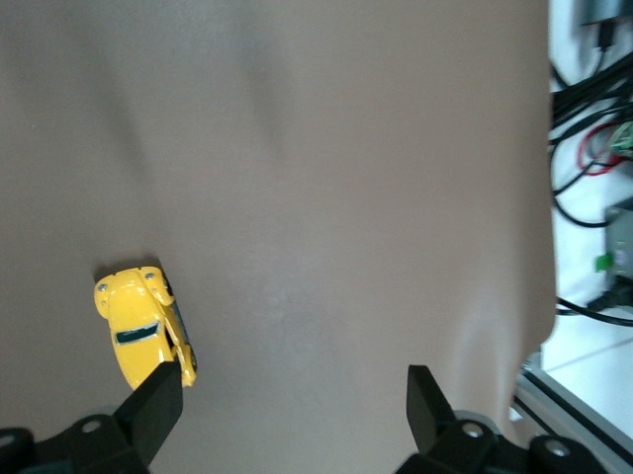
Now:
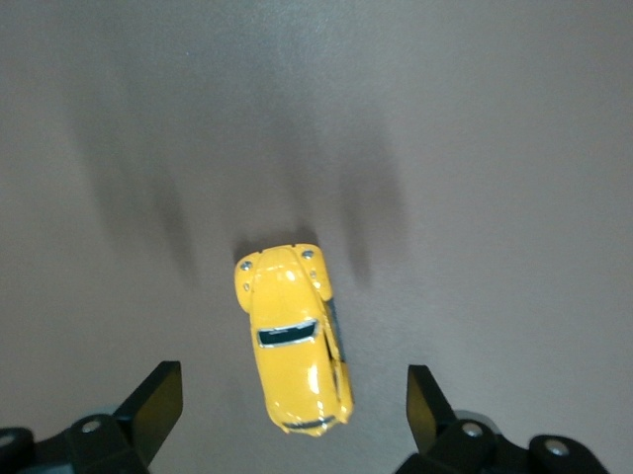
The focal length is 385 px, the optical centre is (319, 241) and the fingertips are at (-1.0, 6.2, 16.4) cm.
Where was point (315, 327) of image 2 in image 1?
[157, 326]
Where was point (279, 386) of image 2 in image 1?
[135, 370]
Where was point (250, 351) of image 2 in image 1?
[110, 348]
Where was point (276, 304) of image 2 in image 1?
[127, 313]
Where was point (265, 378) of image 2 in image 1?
[124, 366]
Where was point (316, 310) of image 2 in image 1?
[158, 314]
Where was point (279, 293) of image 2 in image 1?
[129, 305]
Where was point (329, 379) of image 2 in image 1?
[171, 360]
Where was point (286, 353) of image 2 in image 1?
[137, 346]
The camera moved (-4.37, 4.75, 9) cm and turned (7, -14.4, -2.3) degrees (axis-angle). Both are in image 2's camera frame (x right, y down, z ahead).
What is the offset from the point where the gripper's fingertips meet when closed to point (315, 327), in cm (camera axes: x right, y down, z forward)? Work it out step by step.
Same point in image 1: (157, 326)
Lens distortion: small
Without the rotation = (157, 326) rotated by (-7, 14.4, 2.3) degrees = (255, 365)
Disparity in x = 255 - 315 = -60 px
Pixels from centre = 255 - 319 = -64 px
Depth = (focal length * move right - pixels from centre * move ahead) / disparity = (385 * (-4.37) - (-64) * 9) / (-60) = (-1682.45 - (-576)) / (-60) = -1106.45 / (-60) = 18.4 cm
Right of the camera = (x - centre x) * depth / focal length = (315 - 319) * 18.4 / 385 = -0.2 cm
Down from the camera = (y - centre y) * depth / focal length = (327 - 241) * 18.4 / 385 = 4.1 cm
From the fingertips = (right, down, depth) - fingertips = (-0.2, 4.1, 18.4) - (-1.0, 6.2, 16.4) = (0.8, -2.1, 2.0) cm
Would the fingertips close on that exact spot? no
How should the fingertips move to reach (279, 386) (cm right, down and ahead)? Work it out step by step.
Same point in image 1: (135, 370)
Lens distortion: small
Without the rotation = (135, 370) rotated by (-7, 14.4, 2.3) degrees = (232, 406)
Disparity in x = 232 - 279 = -47 px
Pixels from centre = 232 - 319 = -87 px
Depth = (focal length * move right - pixels from centre * move ahead) / disparity = (385 * (-4.37) - (-87) * 9) / (-47) = (-1682.45 - (-783)) / (-47) = -899.45 / (-47) = 19.1 cm
Right of the camera = (x - centre x) * depth / focal length = (279 - 319) * 19.1 / 385 = -2.0 cm
Down from the camera = (y - centre y) * depth / focal length = (386 - 241) * 19.1 / 385 = 7.2 cm
From the fingertips = (right, down, depth) - fingertips = (-2.0, 7.2, 19.1) - (-1.0, 6.2, 16.4) = (-1.0, 1.0, 2.7) cm
Would the fingertips close on that exact spot? no
